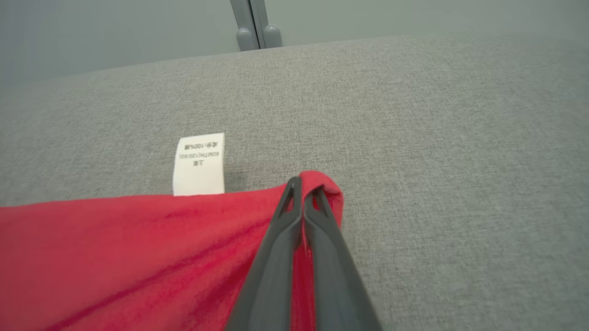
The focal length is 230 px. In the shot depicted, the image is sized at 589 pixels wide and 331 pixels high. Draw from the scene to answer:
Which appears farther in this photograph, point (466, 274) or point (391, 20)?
point (391, 20)

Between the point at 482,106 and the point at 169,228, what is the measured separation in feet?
0.75

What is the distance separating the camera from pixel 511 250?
0.11 m

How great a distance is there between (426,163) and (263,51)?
0.638 ft

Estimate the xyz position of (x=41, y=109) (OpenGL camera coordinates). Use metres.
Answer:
(-0.258, 0.056, -0.217)

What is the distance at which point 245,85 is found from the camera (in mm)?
205

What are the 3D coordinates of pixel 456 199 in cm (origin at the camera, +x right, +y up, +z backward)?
(9.2, -2.0, -12.8)

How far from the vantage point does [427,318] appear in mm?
99

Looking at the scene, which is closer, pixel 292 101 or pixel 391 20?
pixel 292 101

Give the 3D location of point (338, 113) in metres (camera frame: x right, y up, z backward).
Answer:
(0.033, 0.039, -0.173)

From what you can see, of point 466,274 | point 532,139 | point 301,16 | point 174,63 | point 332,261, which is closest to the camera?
point 332,261

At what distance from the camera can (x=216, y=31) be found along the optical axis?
542mm

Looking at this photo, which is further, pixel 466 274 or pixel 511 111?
pixel 511 111

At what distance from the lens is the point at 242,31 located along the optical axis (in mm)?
541

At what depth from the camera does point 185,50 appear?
576 mm

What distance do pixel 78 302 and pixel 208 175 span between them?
8.6 centimetres

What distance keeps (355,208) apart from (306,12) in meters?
0.53

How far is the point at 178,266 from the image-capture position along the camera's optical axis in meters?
0.11

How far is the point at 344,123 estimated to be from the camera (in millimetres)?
166

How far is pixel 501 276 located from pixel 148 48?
0.75m

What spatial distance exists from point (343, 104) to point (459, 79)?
10.3 cm

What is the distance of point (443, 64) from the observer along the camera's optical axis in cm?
20.2

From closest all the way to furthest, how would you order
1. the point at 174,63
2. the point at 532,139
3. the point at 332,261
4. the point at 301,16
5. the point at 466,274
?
1. the point at 332,261
2. the point at 466,274
3. the point at 532,139
4. the point at 174,63
5. the point at 301,16
